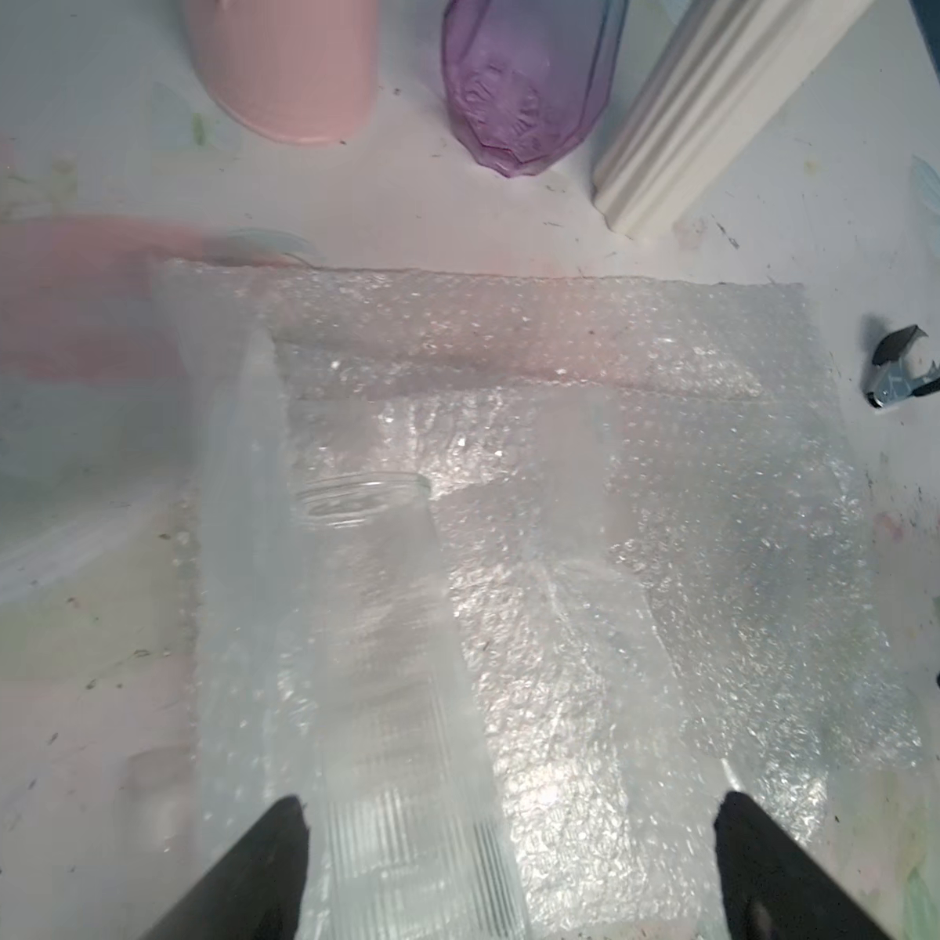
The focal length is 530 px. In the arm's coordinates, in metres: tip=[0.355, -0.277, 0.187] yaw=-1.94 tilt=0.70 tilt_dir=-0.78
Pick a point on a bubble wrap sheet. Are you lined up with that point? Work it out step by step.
Bubble wrap sheet: pixel (614, 422)
Going straight down, the gripper lands at: (402, 668)
Gap right in the picture: about 0.116 m
Gap up in the picture: about 0.124 m
Picture right, in the arm's axes = (cos(yaw), sin(yaw)) = (cos(-1.94), sin(-1.94)) = (-0.361, -0.933)
Picture up, in the arm's axes = (-sin(yaw), cos(yaw)) = (0.933, -0.361)
Move = gap right * picture right + gap up * picture up = 0.116 * (-0.361, -0.933) + 0.124 * (0.933, -0.361) = (0.074, -0.153) m
Target = tip + move = (0.355, -0.277) + (0.074, -0.153) = (0.429, -0.430) m
Length of the move = sqrt(0.074^2 + (-0.153)^2) = 0.170 m
Lined up (within 0.02 m)? 0.170 >= 0.02, so no
